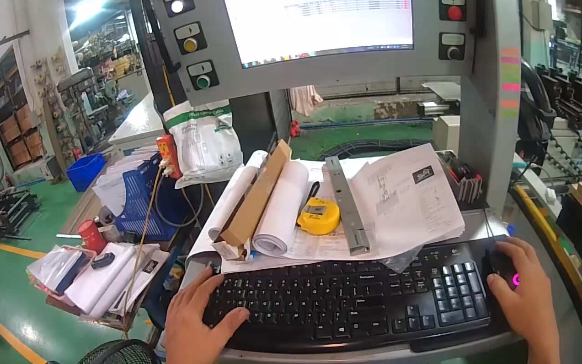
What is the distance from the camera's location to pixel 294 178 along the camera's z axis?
21.47 inches

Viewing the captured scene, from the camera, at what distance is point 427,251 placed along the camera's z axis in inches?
15.39

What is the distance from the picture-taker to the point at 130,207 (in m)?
0.993

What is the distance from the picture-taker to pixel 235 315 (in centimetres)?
34.3

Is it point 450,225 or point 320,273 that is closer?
point 450,225

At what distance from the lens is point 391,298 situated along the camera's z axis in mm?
343

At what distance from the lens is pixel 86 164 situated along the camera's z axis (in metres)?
4.021

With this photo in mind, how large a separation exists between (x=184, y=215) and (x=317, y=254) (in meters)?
1.100

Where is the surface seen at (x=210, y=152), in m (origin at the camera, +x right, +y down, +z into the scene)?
(-0.237, -0.089, 0.811)

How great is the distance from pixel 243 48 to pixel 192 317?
47.6 centimetres

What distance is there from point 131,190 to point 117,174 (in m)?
0.087

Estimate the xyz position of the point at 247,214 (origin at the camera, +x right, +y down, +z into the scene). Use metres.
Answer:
(-0.069, 0.050, 0.435)

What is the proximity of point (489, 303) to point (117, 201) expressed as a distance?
1200 mm

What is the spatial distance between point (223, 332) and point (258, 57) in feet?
1.580

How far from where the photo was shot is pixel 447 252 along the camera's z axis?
378 millimetres

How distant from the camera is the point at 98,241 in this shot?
3.207 feet

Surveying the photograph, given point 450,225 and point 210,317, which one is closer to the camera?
point 450,225

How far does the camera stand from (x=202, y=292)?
1.217ft

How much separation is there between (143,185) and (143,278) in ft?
1.100

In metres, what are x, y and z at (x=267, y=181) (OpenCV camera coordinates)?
(-0.044, 0.000, 0.524)
